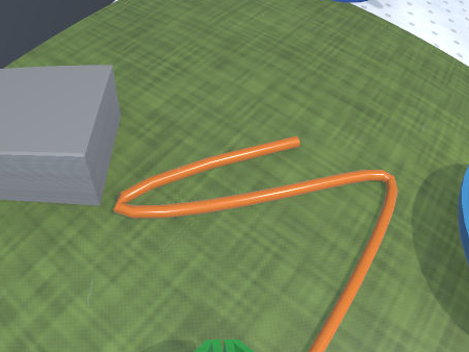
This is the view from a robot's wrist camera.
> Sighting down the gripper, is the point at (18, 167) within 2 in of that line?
nope
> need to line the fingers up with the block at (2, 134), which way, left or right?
left
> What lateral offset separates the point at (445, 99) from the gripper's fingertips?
14.5 cm to the right
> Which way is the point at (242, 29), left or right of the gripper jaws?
right
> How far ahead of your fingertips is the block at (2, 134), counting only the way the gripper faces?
4.9 cm
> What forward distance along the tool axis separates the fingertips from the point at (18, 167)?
4.6 cm
